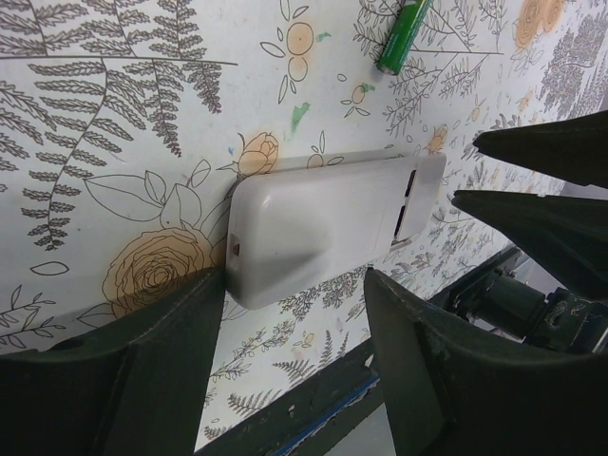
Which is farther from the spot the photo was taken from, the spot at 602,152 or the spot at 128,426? That's the spot at 602,152.
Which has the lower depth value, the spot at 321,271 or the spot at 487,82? That's the spot at 321,271.
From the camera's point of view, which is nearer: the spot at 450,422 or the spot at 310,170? The spot at 450,422 is closest.
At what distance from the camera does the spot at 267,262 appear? About 0.140 m from the camera.
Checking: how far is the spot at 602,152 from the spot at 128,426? About 0.197 m apart.
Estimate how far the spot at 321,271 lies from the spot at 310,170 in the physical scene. I'd say 0.047 m.
